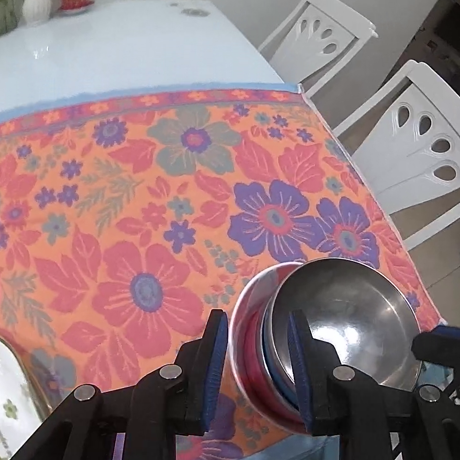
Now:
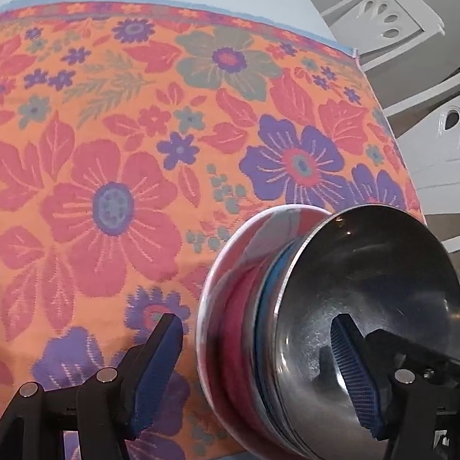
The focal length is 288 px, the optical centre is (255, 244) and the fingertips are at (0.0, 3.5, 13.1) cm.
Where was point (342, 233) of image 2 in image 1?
[306, 279]
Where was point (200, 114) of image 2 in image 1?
[187, 200]
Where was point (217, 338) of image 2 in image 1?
[242, 364]
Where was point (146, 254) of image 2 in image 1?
[180, 319]
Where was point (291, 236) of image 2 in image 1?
[275, 287]
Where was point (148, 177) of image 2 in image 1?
[165, 263]
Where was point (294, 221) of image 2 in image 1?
[274, 277]
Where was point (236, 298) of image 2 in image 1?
[247, 338]
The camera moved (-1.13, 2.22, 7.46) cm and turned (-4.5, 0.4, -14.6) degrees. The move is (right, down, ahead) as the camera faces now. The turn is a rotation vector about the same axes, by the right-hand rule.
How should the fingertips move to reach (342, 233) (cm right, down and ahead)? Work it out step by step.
Match in image 1: (306, 279)
Lens distortion: small
Without the rotation = (306, 279) rotated by (4.5, -0.4, 14.6) degrees = (296, 268)
Parallax in x = 296 - 342 = -46 px
Pixels from centre = 296 - 255 = 41 px
Depth = (focal length * move right - pixels from centre * move ahead) / parallax = (288 * (-1.13) - 41 * 7.46) / (-46) = (-325.44 - 305.86) / (-46) = -631.3 / (-46) = 13.7 cm
Right of the camera: about 4.3 cm
Down from the camera: about -0.5 cm
From the fingertips = (right, down, depth) - fingertips = (4.3, -0.5, 13.7) - (0.0, 3.5, 13.1) = (4.3, -4.0, 0.6) cm
Between the fingers? no
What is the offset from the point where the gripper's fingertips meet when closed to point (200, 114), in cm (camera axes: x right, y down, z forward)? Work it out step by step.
Match in image 1: (187, 200)
Lens distortion: too large to triangulate
Estimated depth: about 22.5 cm
Right of the camera: about -4.7 cm
Down from the camera: about -11.1 cm
From the fingertips = (right, down, depth) - fingertips = (-4.7, -11.1, 22.5) - (0.0, 3.5, 13.1) = (-4.7, -14.6, 9.4) cm
Between the fingers? no
